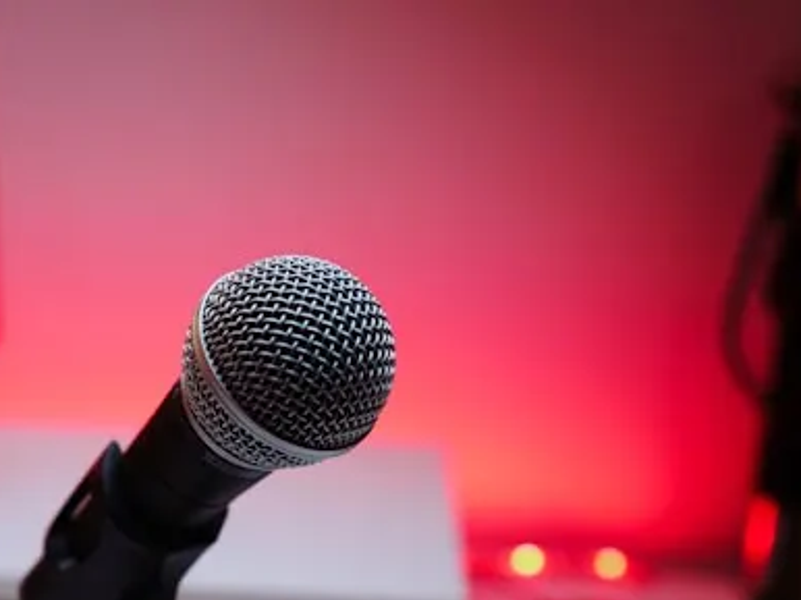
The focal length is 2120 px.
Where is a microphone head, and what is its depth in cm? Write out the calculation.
Location: (287, 364)
Endpoints: (206, 443), (364, 285)
Size in the image = sqrt((364 - 206)^2 + (443 - 285)^2) = 223 px
True size: about 6.2 cm
Depth = focal length * true size / size in the image = 2120 * 6.2 / 223 = 58.9 cm
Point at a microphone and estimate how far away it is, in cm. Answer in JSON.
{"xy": [218, 434], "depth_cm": 59.8}
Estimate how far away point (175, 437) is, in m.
0.62
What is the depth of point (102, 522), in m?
0.64
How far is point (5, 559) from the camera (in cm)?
87.3
